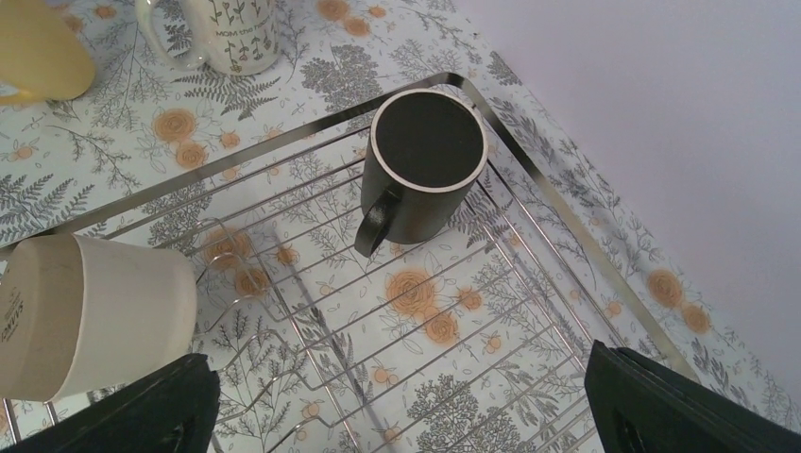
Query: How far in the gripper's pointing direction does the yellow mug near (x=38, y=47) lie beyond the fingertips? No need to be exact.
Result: around 290 mm
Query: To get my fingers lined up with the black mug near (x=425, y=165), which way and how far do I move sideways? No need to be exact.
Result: right by 8 mm
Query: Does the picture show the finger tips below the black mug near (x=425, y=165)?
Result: yes
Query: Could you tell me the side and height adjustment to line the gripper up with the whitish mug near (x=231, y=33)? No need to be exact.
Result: left by 173 mm; up by 77 mm
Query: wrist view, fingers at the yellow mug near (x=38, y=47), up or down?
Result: up
